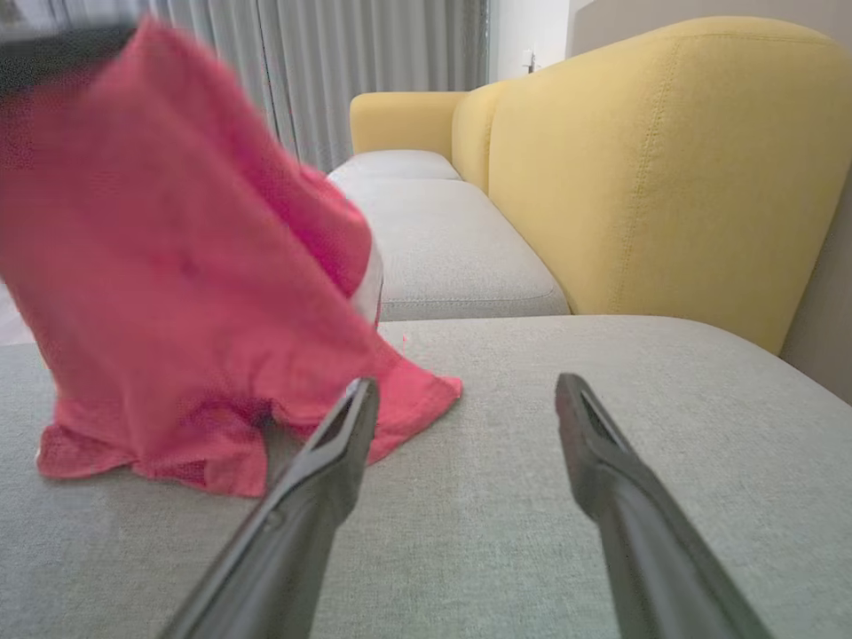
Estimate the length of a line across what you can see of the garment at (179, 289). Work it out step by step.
True size ~ 19.0 cm
Edges: (69, 75), (265, 457)
Size in pixels = sqrt((265 - 69)**2 + (457 - 75)**2) = 429 px
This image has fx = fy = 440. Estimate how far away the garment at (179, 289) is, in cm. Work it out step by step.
Distance from the camera = focal length * true size / size in pixels = 440 * 19.0 / 429 = 19.5 cm
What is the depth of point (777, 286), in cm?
59.4
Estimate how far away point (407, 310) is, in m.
0.607
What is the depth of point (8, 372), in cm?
35.0
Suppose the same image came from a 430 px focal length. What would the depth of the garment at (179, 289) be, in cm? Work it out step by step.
Distance from the camera = focal length * true size / size in pixels = 430 * 19.0 / 429 = 19.0 cm
